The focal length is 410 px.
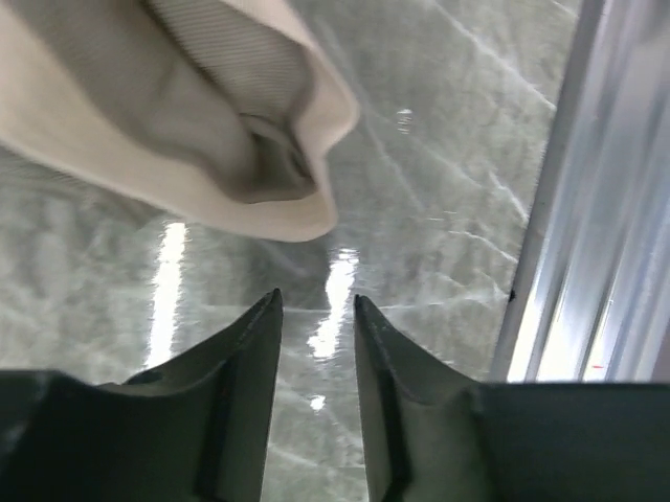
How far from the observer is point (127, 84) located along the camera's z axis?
127 mm

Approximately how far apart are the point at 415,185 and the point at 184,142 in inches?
3.93

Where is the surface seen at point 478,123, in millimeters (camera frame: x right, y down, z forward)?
(67, -59, 187)

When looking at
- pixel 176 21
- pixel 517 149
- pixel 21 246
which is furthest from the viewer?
pixel 517 149

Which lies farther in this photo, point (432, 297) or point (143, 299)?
point (432, 297)

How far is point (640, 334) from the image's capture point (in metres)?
0.23

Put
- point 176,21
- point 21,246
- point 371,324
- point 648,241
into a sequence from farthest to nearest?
point 648,241 → point 21,246 → point 176,21 → point 371,324

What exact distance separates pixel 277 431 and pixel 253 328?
112 mm

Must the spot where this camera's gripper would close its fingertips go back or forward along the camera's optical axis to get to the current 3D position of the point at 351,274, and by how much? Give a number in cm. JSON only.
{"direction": "forward", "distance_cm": 3.9}

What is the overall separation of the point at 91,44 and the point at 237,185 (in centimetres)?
6.2

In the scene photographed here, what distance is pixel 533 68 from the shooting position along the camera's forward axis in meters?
0.19

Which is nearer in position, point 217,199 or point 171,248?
point 217,199

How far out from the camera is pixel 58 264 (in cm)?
16.5

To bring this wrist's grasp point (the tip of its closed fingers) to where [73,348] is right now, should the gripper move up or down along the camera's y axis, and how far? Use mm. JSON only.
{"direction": "down", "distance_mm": 23}

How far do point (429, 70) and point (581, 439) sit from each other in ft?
0.58

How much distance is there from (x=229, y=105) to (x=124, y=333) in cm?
10.6

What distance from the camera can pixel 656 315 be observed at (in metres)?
0.22

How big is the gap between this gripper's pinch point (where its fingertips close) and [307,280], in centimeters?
3.7

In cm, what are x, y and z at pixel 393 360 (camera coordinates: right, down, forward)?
(1.3, 2.3, 8.6)

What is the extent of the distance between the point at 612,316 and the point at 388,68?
177 millimetres

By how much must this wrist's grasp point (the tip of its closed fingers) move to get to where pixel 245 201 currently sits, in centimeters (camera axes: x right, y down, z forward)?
(-2.7, -3.7, 0.5)

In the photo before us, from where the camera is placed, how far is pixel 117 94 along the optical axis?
0.407 feet

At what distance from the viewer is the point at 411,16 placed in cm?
17.3

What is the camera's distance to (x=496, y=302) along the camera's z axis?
20.5 cm

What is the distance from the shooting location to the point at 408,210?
188 mm

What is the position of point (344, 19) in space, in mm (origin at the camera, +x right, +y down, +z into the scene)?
(5, -97, 168)
